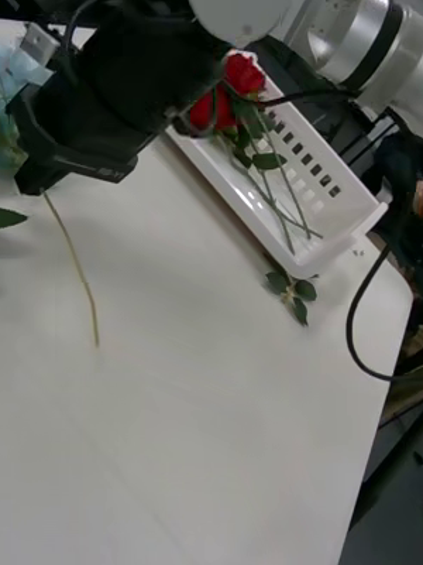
The point at 303,441 appears at a camera distance of 59.8 cm.
From the camera's viewpoint, the farther of the point at 271,99 and the point at 176,115 is the point at 271,99.
The camera is separated from the point at 246,369 by 61.0 cm.
The actual distance between the point at 110,509 and the point at 176,115 is close to 29.6 cm.
From the camera's viewpoint, the farther of the point at 110,509 and the point at 274,321 is the point at 274,321.
The distance of the point at 271,99 from the point at 303,441 is about 59.5 cm.
